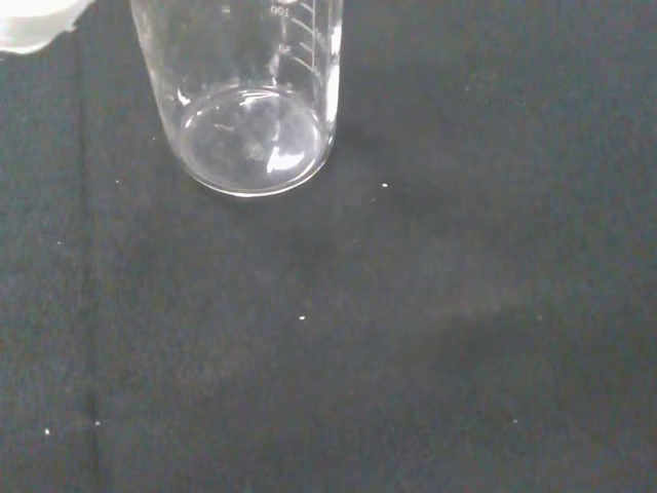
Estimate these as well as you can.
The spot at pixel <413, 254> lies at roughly 0.228 metres from the camera.
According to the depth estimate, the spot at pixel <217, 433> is 0.188 metres from the camera.
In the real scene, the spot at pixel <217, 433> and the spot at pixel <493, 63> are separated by 0.202 metres, point to point.
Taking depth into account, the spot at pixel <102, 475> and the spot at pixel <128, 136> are 0.130 metres apart.
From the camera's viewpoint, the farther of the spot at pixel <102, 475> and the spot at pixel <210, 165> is the spot at pixel <210, 165>.
